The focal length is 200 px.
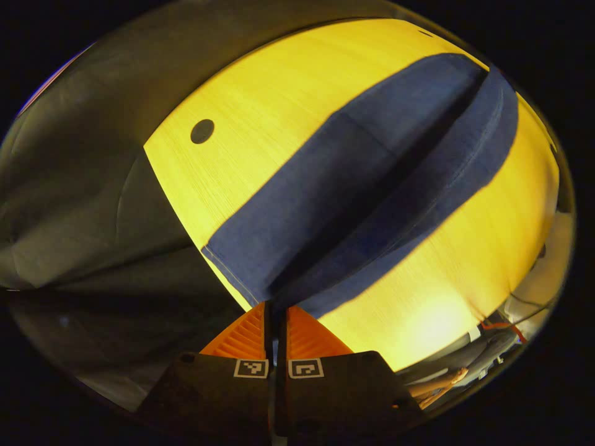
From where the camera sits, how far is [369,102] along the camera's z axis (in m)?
0.219

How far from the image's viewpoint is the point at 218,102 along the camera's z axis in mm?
265

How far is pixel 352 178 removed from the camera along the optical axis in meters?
0.226

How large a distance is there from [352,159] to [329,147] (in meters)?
0.034

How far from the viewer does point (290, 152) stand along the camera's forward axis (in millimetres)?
244

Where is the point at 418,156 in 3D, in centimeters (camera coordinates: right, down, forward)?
(15.8, -9.7, 20.9)

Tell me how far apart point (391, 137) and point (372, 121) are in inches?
1.43

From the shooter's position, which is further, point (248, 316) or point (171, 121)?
point (171, 121)

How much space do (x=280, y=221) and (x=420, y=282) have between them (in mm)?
205

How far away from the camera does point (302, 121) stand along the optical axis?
0.241 meters

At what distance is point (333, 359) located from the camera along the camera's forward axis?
0.068m

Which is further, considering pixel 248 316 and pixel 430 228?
pixel 430 228

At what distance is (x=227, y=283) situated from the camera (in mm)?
270

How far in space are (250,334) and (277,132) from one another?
0.870ft

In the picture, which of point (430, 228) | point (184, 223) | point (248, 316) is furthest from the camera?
point (184, 223)

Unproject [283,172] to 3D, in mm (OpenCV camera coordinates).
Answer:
(-17, -73, 246)

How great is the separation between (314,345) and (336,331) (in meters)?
0.182

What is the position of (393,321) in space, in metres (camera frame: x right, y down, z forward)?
(0.137, 0.152, 0.219)

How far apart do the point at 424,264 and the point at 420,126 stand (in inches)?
8.31

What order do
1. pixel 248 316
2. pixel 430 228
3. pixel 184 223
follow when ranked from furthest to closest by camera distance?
pixel 184 223 > pixel 430 228 > pixel 248 316

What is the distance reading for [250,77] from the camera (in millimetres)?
255

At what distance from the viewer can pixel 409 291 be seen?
21.4 cm
